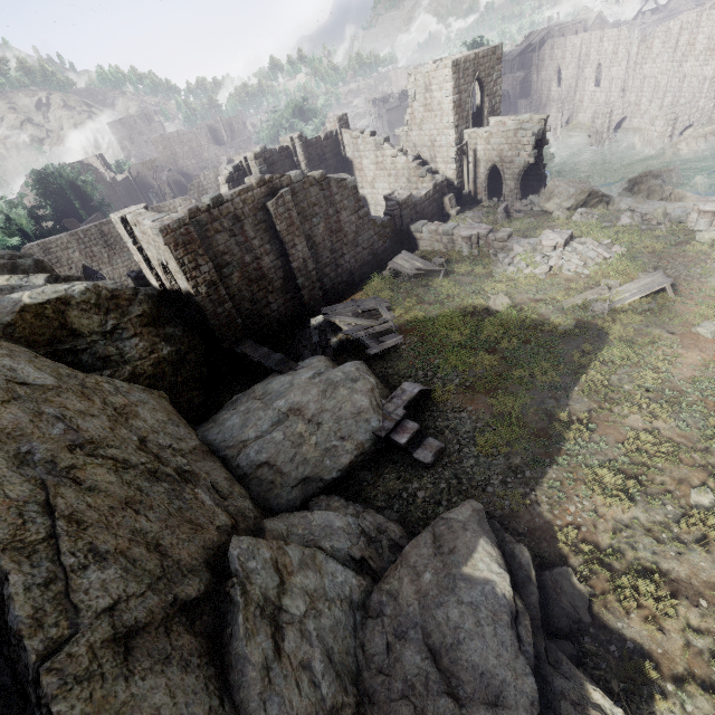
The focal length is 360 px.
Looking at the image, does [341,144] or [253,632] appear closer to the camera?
[253,632]

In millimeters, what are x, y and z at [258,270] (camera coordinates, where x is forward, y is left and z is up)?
(17578, 4861, 4257)

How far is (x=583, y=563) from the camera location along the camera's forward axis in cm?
781

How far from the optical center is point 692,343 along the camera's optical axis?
11828mm

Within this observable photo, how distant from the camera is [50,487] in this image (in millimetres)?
6102

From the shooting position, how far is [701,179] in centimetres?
2770

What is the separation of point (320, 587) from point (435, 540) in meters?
2.61

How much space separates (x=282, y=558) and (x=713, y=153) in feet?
154

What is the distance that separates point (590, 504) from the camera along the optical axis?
344 inches

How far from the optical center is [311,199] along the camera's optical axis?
18.5 meters

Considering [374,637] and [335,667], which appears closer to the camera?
[335,667]

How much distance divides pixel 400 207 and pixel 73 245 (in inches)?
1139

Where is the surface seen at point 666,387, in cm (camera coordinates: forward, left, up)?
(1078, -932, -89)

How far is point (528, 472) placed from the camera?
9.78 meters

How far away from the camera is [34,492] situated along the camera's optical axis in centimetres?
593

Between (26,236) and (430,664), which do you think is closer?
(430,664)

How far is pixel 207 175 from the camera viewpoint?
39344 millimetres

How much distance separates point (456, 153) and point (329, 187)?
15.3 metres

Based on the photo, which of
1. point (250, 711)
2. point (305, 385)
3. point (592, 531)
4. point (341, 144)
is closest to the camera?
point (250, 711)

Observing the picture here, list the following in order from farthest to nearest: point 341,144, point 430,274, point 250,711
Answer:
point 341,144 → point 430,274 → point 250,711

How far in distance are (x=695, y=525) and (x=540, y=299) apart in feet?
34.2

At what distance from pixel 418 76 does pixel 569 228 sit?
56.9ft

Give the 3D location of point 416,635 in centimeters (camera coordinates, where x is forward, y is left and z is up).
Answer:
(632, -104, -491)
